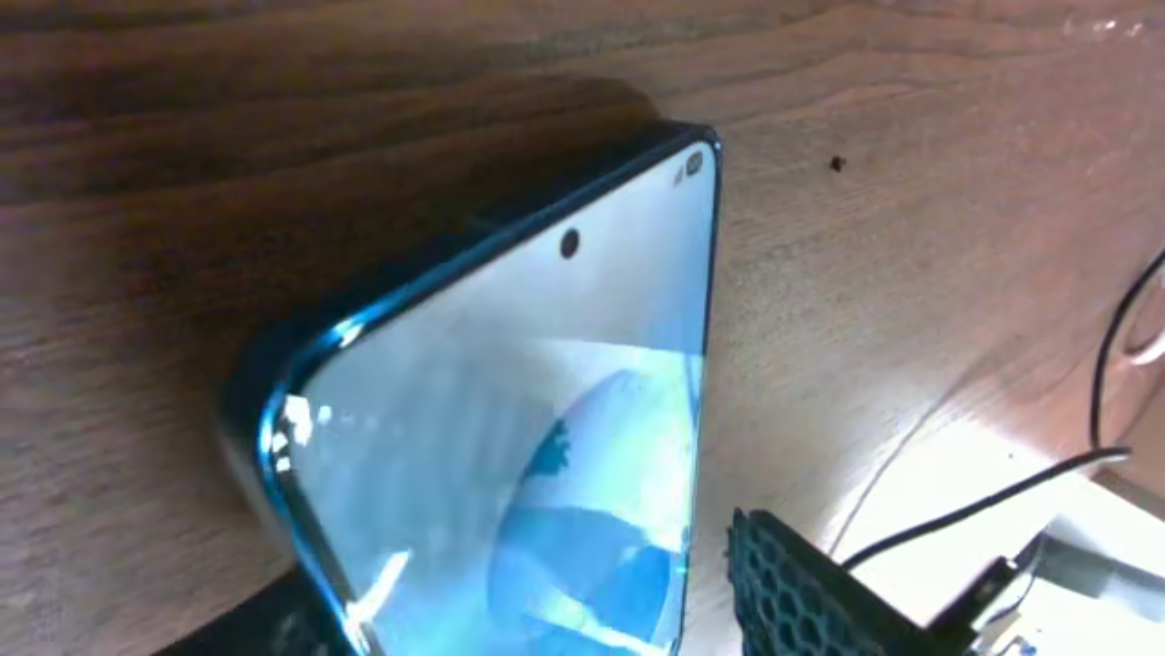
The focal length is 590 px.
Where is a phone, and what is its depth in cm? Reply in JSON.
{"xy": [463, 412], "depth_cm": 7.0}
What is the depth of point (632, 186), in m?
0.07
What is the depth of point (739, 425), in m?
0.15
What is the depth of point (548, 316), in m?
0.07
